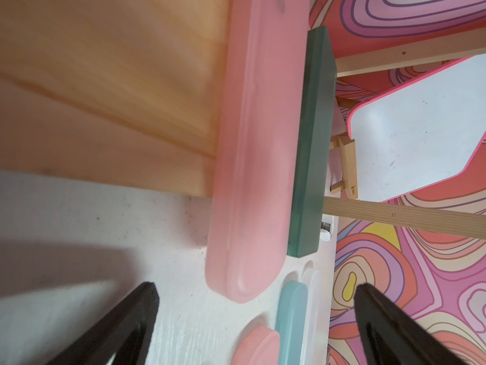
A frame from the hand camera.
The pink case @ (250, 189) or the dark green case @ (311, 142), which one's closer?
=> pink case
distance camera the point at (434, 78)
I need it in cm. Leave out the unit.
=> 28.3
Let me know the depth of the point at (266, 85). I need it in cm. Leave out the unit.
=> 11.5
